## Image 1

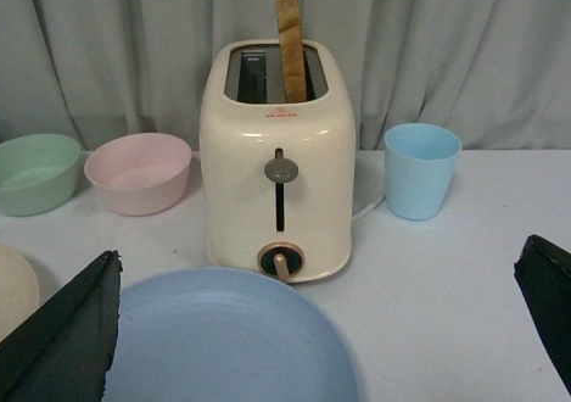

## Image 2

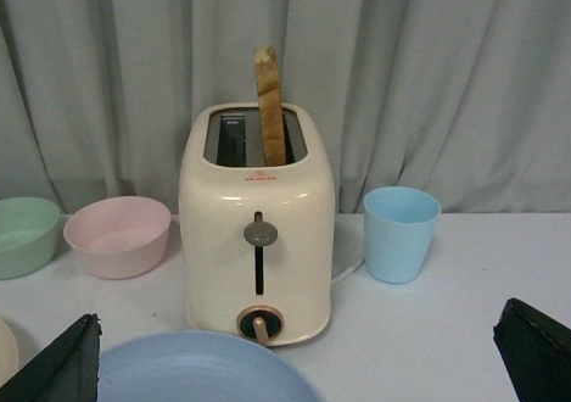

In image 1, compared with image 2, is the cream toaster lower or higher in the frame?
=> higher
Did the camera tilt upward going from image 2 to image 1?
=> no
